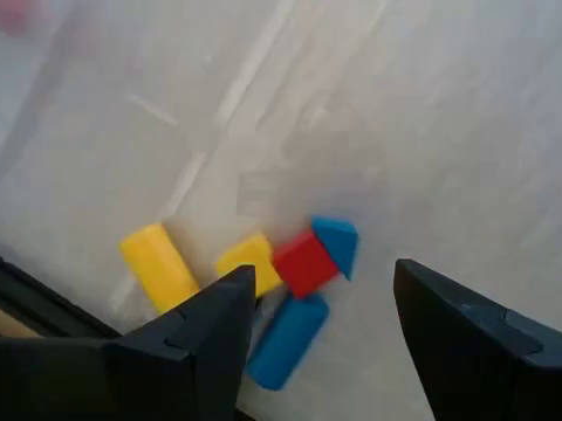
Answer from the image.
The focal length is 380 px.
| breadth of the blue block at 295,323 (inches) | 1.1 |
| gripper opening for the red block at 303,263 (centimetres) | 2.9 |
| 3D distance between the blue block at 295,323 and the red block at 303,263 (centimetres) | 3.9 |
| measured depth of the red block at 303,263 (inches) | 8.4 |
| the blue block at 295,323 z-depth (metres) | 0.224 |
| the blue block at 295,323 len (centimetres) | 6.4 |
